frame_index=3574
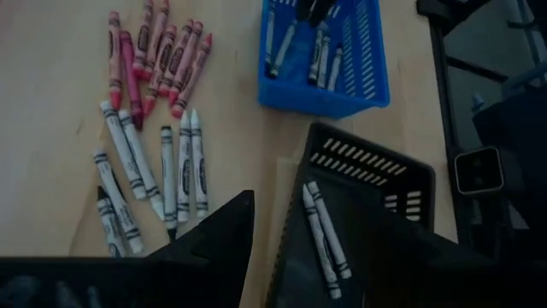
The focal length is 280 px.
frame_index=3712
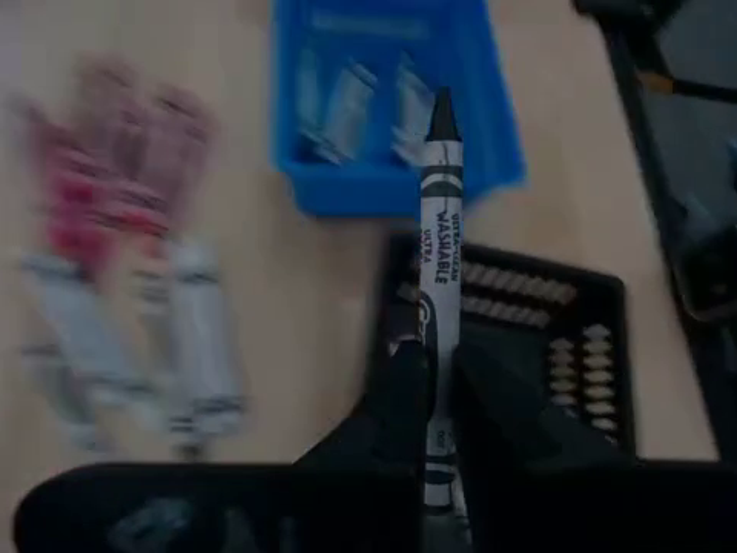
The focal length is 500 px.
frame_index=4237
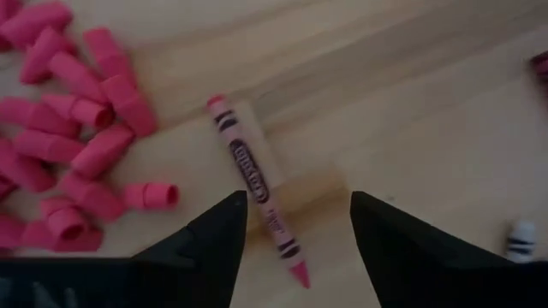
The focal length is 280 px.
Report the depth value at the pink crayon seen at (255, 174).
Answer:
The pink crayon seen at (255, 174) sits about 12.4 cm away.
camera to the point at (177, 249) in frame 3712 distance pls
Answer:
Looks like 24.5 cm.
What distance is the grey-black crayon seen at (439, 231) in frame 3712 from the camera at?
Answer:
Roughly 10.1 cm.
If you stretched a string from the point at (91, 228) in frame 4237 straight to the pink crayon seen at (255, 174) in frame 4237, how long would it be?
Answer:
Close to 7.3 cm.
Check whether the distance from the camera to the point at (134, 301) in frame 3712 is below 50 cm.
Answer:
Yes.
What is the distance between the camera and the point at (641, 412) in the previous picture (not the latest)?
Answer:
Around 25.0 cm.
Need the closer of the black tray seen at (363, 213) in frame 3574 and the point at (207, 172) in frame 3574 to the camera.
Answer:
Looks like the black tray seen at (363, 213) in frame 3574.
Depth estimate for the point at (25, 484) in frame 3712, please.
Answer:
19.9 cm, roughly.
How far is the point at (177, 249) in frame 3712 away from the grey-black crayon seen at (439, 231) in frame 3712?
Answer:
Around 17.9 cm, point to point.
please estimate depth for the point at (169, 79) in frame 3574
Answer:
23.6 cm from the camera.
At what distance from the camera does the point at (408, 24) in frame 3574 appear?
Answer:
I'd say 36.2 cm.
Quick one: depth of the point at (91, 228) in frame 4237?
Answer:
Roughly 11.6 cm from the viewpoint.
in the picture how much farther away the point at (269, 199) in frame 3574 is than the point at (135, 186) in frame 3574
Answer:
It's 3.2 cm farther away.
